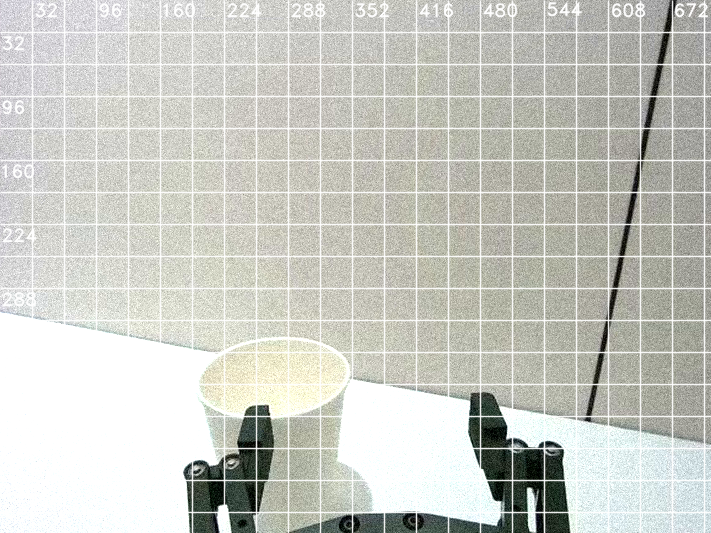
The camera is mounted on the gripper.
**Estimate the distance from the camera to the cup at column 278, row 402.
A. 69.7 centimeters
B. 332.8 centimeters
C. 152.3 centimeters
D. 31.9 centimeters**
D.

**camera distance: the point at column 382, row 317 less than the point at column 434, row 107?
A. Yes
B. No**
B.

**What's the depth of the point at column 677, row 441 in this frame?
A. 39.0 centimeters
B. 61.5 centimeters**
A.

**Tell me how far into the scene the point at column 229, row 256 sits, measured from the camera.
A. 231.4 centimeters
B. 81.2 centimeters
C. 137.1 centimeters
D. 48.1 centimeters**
D.

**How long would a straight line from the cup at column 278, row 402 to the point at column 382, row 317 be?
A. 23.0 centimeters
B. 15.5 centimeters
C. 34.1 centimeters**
B.

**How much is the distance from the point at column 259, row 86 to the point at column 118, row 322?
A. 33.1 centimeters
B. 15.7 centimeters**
A.

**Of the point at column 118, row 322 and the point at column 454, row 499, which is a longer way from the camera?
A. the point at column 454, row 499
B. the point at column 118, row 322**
B.

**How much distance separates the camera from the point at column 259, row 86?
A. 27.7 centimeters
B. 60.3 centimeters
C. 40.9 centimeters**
C.

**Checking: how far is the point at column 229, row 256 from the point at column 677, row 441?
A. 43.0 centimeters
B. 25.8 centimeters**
A.

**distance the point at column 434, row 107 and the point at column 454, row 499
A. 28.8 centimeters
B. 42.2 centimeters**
A.

